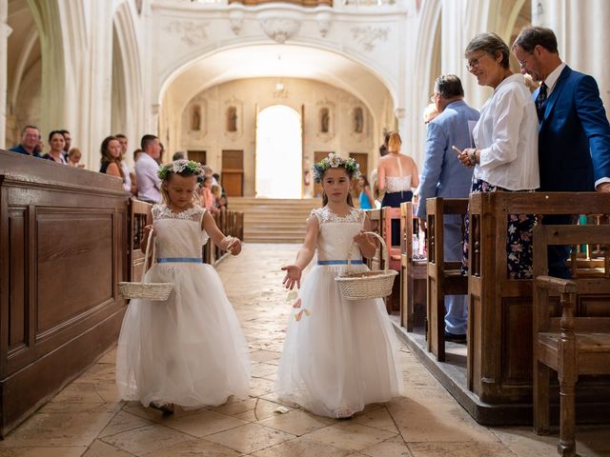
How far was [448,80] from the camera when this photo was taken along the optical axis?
4.00 metres

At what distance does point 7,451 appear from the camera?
7.57 ft

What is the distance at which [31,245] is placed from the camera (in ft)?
9.25

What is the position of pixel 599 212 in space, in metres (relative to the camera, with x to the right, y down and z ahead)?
(1.19, -0.06, 2.50)

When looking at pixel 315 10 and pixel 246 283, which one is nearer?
pixel 246 283

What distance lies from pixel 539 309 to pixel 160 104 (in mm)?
14643

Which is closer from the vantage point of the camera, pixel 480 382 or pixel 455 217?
pixel 480 382

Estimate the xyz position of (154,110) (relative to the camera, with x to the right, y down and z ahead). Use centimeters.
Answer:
(-381, -299, 1574)

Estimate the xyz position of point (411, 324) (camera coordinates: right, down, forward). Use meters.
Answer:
(0.76, 0.68, 4.42)

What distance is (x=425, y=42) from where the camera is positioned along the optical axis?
14.2m

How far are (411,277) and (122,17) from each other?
440 inches

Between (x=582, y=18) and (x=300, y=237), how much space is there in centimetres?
1221

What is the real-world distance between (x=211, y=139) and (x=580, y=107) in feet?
70.3

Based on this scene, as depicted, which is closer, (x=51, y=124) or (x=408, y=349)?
(x=408, y=349)

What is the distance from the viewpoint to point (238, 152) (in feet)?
77.5

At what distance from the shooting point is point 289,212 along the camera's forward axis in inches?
757

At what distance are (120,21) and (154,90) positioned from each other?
2.57 meters

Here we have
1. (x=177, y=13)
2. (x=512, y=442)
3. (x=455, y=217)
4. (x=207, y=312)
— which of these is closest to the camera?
(x=512, y=442)

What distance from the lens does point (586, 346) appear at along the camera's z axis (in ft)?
7.17

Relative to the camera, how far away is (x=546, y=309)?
2.46 meters

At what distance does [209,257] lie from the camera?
8125mm

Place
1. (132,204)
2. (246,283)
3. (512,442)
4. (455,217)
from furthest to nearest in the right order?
(246,283) > (132,204) > (455,217) > (512,442)

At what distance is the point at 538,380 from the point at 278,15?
1452cm
